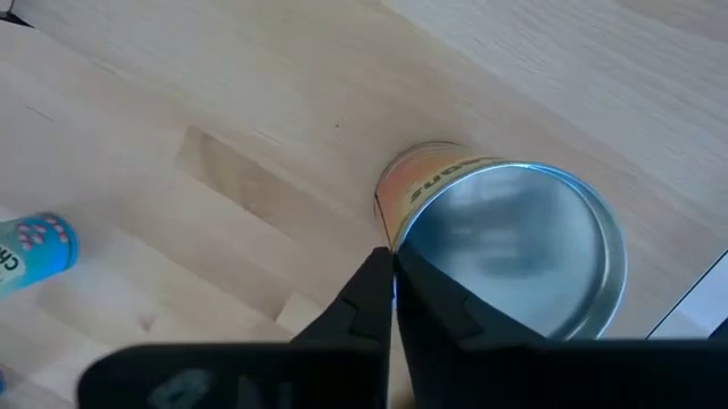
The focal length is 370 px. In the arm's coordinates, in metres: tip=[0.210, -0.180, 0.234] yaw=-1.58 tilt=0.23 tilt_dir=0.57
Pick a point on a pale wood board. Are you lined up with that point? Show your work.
Pale wood board: at (279, 92)
Going straight down, the gripper lands at: (407, 205)
Error right in the image ≈ -0.071 m
Error up in the image ≈ 0.061 m
Image right, in the arm's axes = (cos(yaw), sin(yaw)) = (cos(-1.58), sin(-1.58)) = (-0.009, -1.000)
Image up, in the arm's axes = (-sin(yaw), cos(yaw)) = (1.000, -0.009)
Move = error right * image right + error up * image up = -0.071 * (-0.009, -1.000) + 0.061 * (1.000, -0.009) = (0.062, 0.070) m
Target = tip + move = (0.210, -0.180) + (0.062, 0.070) = (0.272, -0.110) m
Distance to move = sqrt(0.062^2 + 0.070^2) = 0.094 m
Lined up (within 0.02 m)? 0.094 >= 0.02, so no
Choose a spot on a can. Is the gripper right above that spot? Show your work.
Can: at (39, 242)
Going straight down, the gripper lands at: (407, 205)
Error right in the image ≈ -0.357 m
Error up in the image ≈ -0.063 m
Image right, in the arm's axes = (cos(yaw), sin(yaw)) = (cos(-1.58), sin(-1.58)) = (-0.009, -1.000)
Image up, in the arm's axes = (-sin(yaw), cos(yaw)) = (1.000, -0.009)
Move = error right * image right + error up * image up = -0.357 * (-0.009, -1.000) + (-0.063) * (1.000, -0.009) = (-0.060, 0.358) m
Target = tip + move = (0.210, -0.180) + (-0.060, 0.358) = (0.150, 0.178) m
Distance to move = sqrt((-0.060)^2 + 0.358^2) = 0.363 m
Lined up (within 0.02 m)? 0.363 >= 0.02, so no
